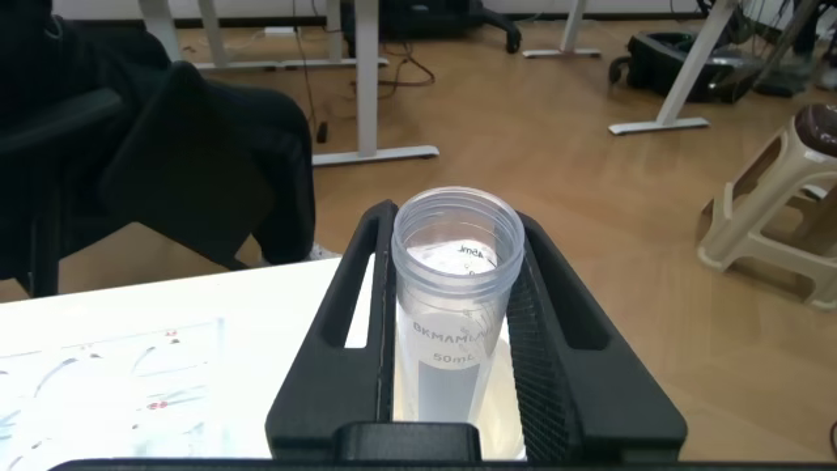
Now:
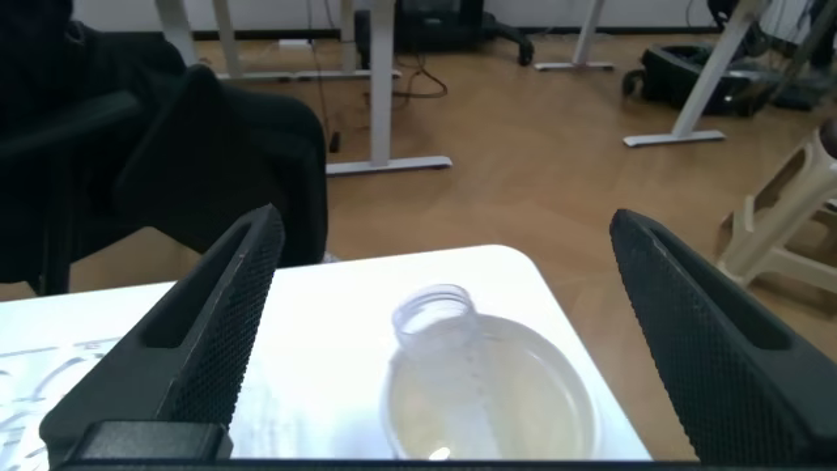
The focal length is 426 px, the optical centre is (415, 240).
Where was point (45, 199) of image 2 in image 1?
[30, 198]
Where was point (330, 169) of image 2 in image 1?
[317, 160]
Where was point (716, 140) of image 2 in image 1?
[699, 127]
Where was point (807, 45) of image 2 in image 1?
[790, 31]
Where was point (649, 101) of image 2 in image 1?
[635, 88]
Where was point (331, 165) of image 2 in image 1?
[318, 156]
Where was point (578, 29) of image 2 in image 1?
[566, 15]
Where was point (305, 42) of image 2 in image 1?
[290, 30]
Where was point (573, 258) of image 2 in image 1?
[558, 246]
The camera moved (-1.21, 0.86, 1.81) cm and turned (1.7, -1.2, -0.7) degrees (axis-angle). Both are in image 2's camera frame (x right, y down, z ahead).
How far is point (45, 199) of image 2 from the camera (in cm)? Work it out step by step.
Match in image 1: (30, 198)
Lens distortion: small
With the camera's turn undone = (30, 198) rotated by (-1.7, 1.2, 0.7) degrees = (47, 207)
Parallax in y = 207 − 199 = 8 px, too small to triangulate
Depth ≈ 58.9 cm
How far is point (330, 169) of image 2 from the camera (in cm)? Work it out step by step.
Match in image 1: (317, 160)
Lens distortion: small
With the camera's turn undone = (317, 160) rotated by (-1.7, 1.2, 0.7) degrees = (328, 172)
Parallax in y = 172 − 169 = 3 px, too small to triangulate
Depth ≈ 165.0 cm
